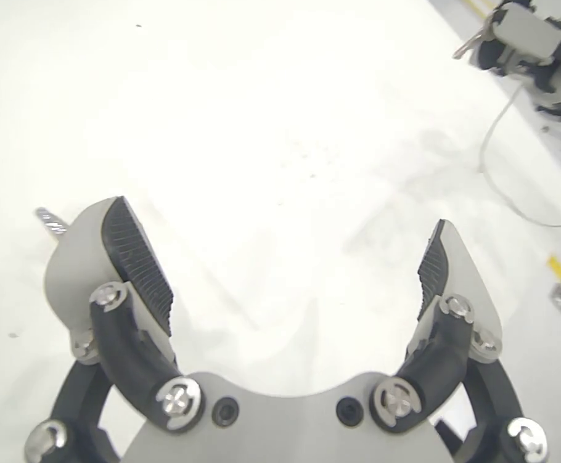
Seen from the camera, the surface at <368, 359> lies at a depth of 11.0 in.
In camera coordinates, the surface at <219, 229> has a depth of 10.6 in.
The surface at <401, 1> lies at roughly 19.7 in from the camera.
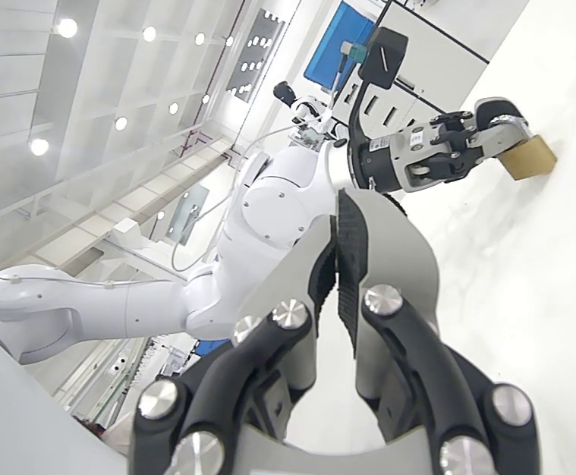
Seen from the camera, the lock at <530, 158> lies at a depth of 11.0 in.
In camera coordinates, the surface at <562, 73> has a depth of 12.2 in.
The surface at <575, 294> lies at roughly 7.9 in from the camera.
